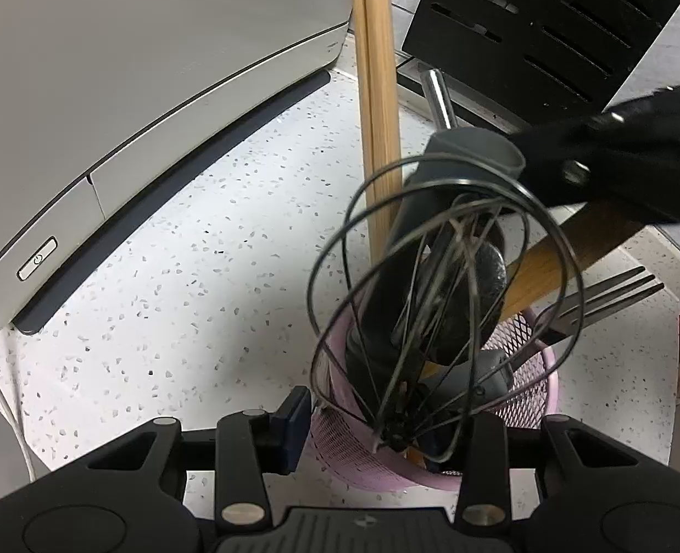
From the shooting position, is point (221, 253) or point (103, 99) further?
point (221, 253)

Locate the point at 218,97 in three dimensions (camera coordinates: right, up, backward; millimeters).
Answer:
(-82, 120, -246)

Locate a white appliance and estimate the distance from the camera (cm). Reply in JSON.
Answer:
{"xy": [116, 67], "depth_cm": 15.5}

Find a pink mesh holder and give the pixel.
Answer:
(528, 386)

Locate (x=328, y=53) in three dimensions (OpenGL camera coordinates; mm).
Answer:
(-13, 205, -337)

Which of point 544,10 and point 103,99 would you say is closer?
point 103,99

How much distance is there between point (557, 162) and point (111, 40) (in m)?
0.191

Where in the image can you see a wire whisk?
(418, 288)

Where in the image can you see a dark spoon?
(489, 271)

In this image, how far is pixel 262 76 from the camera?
0.274m

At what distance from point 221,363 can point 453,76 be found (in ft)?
0.879

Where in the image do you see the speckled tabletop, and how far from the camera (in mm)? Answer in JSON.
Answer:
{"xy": [187, 315], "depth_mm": 221}

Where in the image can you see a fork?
(609,292)

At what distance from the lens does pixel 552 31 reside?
8.62 inches

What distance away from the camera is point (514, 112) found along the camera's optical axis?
0.282 metres

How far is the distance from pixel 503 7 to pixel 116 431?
358mm

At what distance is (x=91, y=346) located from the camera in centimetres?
19.8

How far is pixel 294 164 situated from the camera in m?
0.298

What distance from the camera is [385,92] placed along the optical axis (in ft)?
0.319

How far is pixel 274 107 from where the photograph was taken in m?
0.325

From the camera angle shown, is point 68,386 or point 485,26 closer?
point 68,386

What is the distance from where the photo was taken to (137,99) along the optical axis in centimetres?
18.3

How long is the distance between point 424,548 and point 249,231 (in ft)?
0.759
